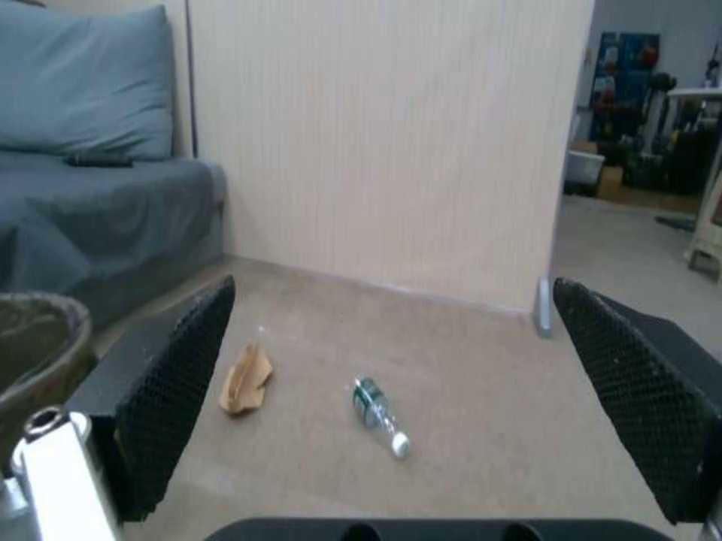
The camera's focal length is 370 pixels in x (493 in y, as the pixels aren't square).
Comparing the bottle near (379, 415) with pixel (213, 463), the nearer to the camera is pixel (213, 463).
Of the paper bag near (247, 380) and pixel (537, 122), the one in front from the camera's view is the paper bag near (247, 380).
From the look of it, pixel (150, 219) is forty-one inches from the camera.
Pixel (342, 430) is at a depth of twenty-eight inches.
The depth gap between pixel (389, 122) and the farther pixel (235, 227) is ten inches.
Measured point to point, the bottle near (379, 415) and the paper bag near (247, 380) are twelve inches apart.
From the lens, pixel (493, 284) is about forty-nine inches away.
